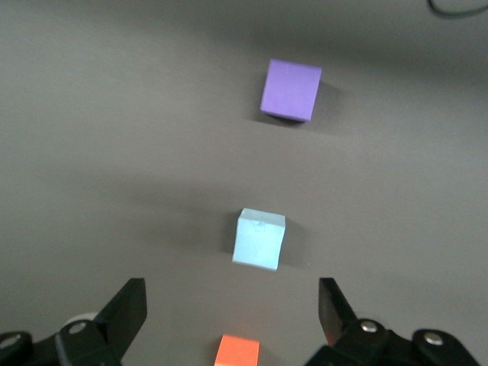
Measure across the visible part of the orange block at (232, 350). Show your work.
Actual size ≈ 6.3 cm
Opposite edges: (217, 350), (258, 350)
Size in pixels = 258 - 217 = 41 px
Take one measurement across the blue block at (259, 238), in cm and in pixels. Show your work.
Actual size ≈ 6.0 cm
Opposite edges: (236, 234), (281, 243)
Size in pixels = √((281 - 236)² + (243 - 234)²) = 46 px
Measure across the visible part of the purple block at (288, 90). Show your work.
Actual size ≈ 6.2 cm
Opposite edges: (265, 85), (316, 96)
Size in pixels = √((316 - 265)² + (96 - 85)²) = 52 px
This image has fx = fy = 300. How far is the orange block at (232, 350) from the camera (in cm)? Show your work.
Distance from the camera = focal length · actual size / size in pixels = 300 · 6.3 / 41 = 46.1 cm
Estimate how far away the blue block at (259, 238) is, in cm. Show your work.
Distance from the camera = focal length · actual size / size in pixels = 300 · 6.0 / 46 = 39.1 cm
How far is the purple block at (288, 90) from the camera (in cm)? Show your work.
Distance from the camera = focal length · actual size / size in pixels = 300 · 6.2 / 52 = 35.8 cm
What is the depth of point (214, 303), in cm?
46.3
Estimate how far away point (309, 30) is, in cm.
39.0
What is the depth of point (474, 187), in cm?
39.7
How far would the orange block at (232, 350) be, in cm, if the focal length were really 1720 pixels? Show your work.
Distance from the camera = focal length · actual size / size in pixels = 1720 · 6.3 / 41 = 264.3 cm
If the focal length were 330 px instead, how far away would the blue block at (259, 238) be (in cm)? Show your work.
Distance from the camera = focal length · actual size / size in pixels = 330 · 6.0 / 46 = 43.0 cm
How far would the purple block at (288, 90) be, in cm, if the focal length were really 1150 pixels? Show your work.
Distance from the camera = focal length · actual size / size in pixels = 1150 · 6.2 / 52 = 137.1 cm
